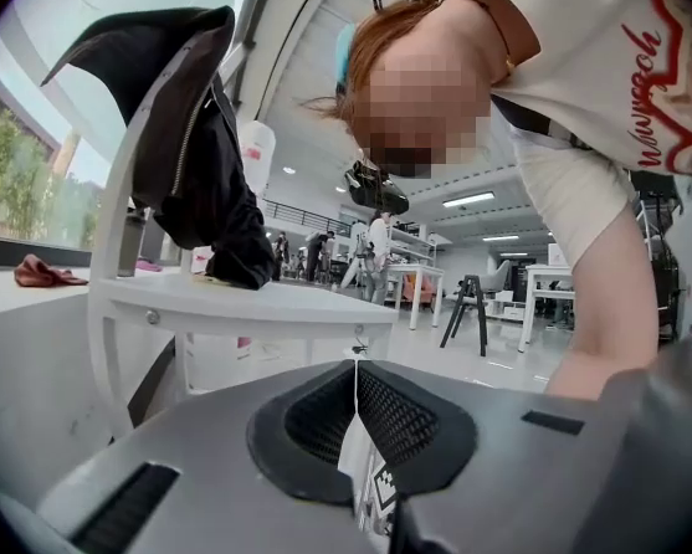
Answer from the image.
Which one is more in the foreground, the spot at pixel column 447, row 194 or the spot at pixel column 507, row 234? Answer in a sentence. The spot at pixel column 447, row 194 is in front.
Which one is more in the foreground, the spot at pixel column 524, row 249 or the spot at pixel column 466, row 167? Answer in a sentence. The spot at pixel column 466, row 167 is in front.
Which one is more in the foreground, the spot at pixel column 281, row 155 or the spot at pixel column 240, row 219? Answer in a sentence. The spot at pixel column 240, row 219 is in front.
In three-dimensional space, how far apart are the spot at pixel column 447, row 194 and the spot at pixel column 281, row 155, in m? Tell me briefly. Roughly 4.15 metres.
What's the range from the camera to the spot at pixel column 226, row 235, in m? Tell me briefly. Depth: 0.33 metres.
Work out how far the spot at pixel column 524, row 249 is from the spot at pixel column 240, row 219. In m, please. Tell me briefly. Straight line: 7.90 metres.
